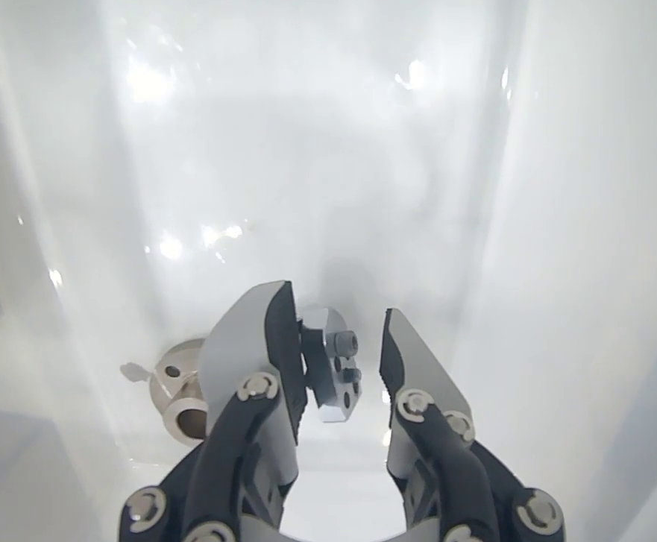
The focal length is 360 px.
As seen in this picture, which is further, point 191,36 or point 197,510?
point 191,36

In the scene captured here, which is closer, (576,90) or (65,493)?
(576,90)

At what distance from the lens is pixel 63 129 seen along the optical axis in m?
0.120

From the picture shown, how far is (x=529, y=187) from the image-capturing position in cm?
12.2

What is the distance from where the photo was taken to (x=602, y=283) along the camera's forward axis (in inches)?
5.17

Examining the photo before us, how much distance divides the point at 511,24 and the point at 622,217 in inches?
2.87

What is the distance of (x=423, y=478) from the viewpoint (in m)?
0.074

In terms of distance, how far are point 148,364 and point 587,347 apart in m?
0.190

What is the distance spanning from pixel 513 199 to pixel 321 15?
82mm

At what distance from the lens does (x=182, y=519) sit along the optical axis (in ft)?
0.217

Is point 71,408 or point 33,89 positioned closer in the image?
point 33,89

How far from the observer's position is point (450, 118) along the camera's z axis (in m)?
0.116

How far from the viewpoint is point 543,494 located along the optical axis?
6.7cm

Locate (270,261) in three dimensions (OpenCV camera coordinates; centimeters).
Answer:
(-2.2, -0.4, 13.7)

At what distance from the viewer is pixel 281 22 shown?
0.108 m

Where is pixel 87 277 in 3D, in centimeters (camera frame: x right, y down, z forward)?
(-9.8, 0.2, 14.2)

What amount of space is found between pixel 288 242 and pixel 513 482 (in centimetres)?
10.0

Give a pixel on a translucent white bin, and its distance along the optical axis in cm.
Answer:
(598,293), 13.3 cm
